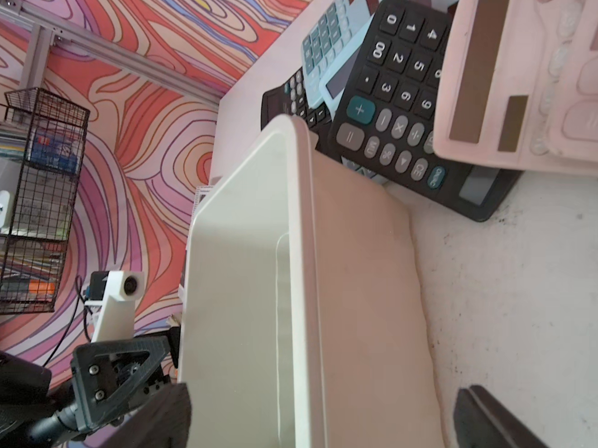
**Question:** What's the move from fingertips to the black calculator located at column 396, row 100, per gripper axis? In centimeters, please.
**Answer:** 5.2 cm right, 6.6 cm up, 19.7 cm forward

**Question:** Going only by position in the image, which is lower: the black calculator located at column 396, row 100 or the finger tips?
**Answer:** the finger tips

